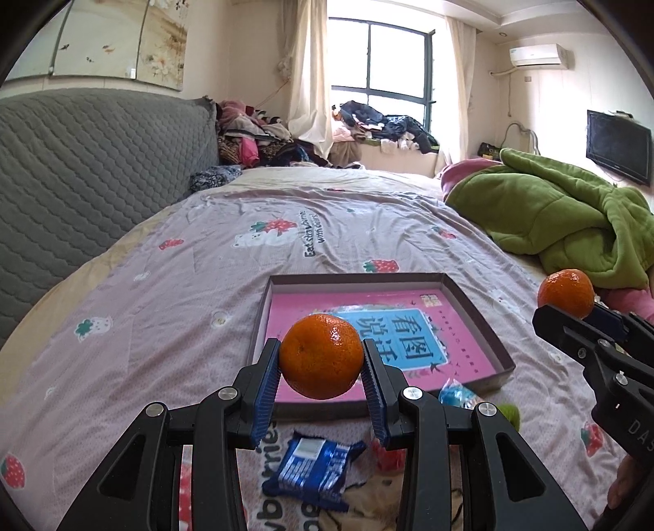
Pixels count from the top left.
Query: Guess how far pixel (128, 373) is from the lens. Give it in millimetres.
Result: 228 mm
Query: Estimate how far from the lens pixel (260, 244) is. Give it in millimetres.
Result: 529 mm
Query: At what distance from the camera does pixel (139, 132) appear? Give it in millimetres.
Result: 668 mm
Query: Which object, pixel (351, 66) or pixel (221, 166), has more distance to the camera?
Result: pixel (351, 66)
